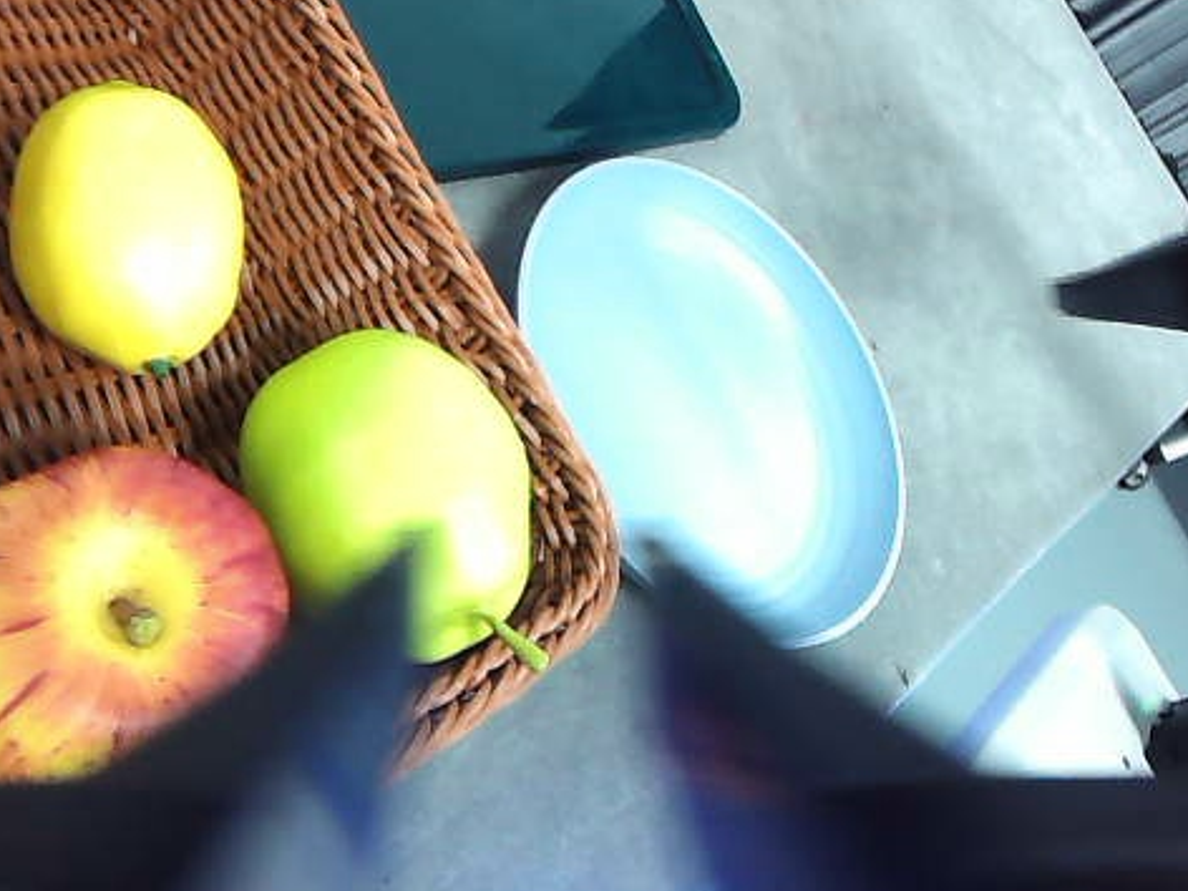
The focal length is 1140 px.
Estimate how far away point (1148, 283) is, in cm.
39.9
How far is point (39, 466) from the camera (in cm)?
29.0
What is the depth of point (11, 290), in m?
0.306
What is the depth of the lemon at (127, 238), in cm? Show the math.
True size ≈ 7.3 cm
Edges: (127, 84), (127, 371)
Apparent size = 371 - 84 = 287 px
Distance from the camera = focal length * true size / apparent size = 1140 * 7.3 / 287 = 29.0 cm
